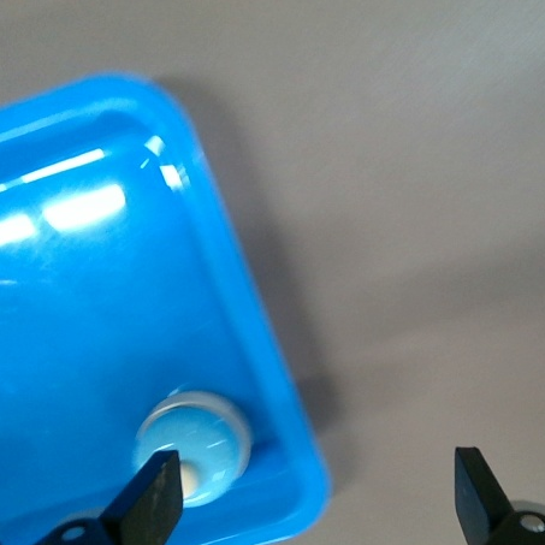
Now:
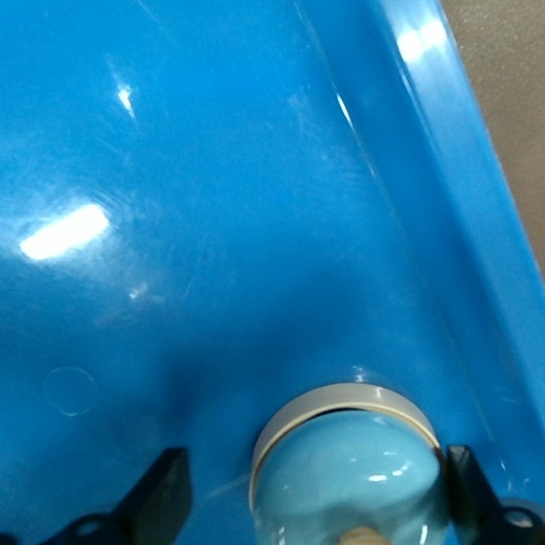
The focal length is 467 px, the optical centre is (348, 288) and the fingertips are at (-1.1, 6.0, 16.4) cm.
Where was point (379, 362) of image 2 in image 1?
[206, 379]
